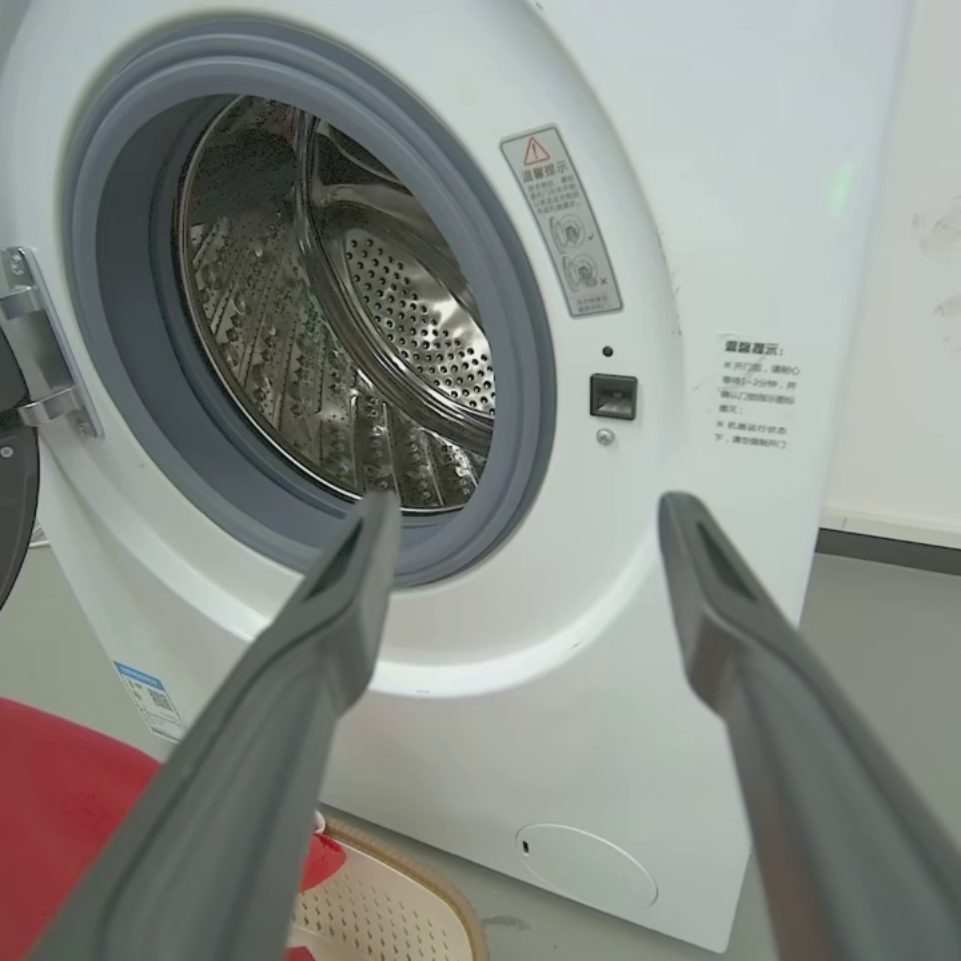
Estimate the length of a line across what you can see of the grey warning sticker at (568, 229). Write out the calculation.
Real span: about 8.2 cm
Edges: (528, 133), (603, 313)
Span in pixels = sqrt((603 - 528)^2 + (313 - 133)^2) = 195 px
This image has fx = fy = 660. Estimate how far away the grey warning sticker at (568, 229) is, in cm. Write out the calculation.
Depth = focal length * real span / span in pixels = 660 * 8.2 / 195 = 27.8 cm
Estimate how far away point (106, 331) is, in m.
0.44
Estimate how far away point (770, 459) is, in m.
0.28
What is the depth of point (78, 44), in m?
0.34
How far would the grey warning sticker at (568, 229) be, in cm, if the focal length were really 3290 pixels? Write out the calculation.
Depth = focal length * real span / span in pixels = 3290 * 8.2 / 195 = 138.3 cm
